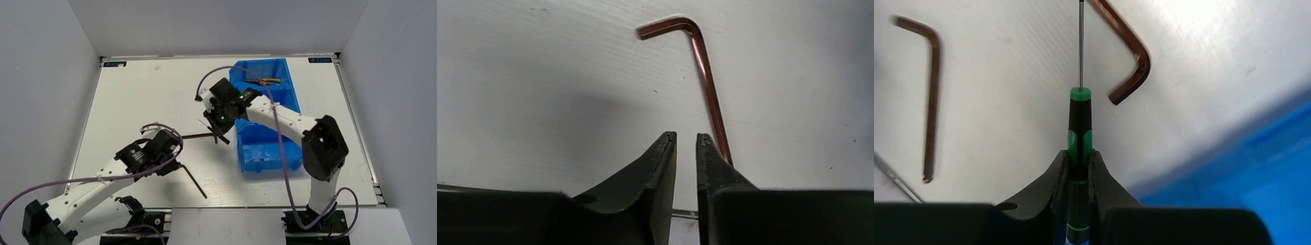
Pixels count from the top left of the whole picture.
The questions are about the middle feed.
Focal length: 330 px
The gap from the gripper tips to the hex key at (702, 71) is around 0.094 meters.
